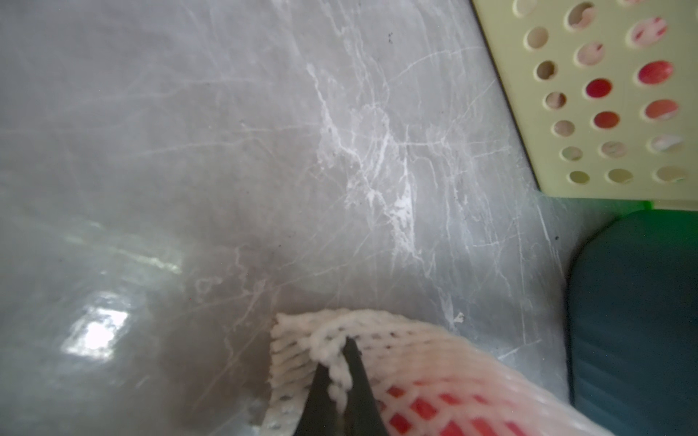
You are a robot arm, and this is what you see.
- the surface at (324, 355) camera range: 8 cm
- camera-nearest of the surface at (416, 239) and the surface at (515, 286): the surface at (416, 239)
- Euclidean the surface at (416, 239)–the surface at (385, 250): 2 cm
